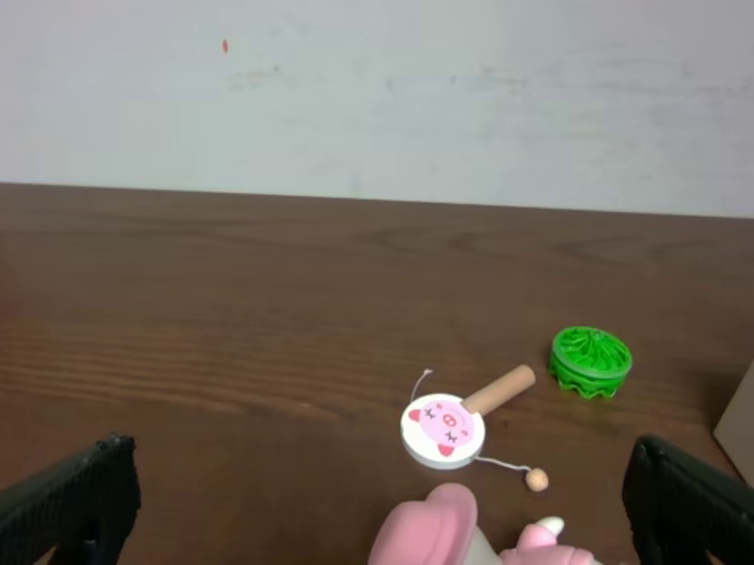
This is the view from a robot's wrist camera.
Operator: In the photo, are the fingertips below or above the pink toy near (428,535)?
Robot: above
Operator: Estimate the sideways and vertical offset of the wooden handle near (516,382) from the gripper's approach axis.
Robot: 0.092 m right, 0.134 m down
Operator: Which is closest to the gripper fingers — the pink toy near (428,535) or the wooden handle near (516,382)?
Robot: the pink toy
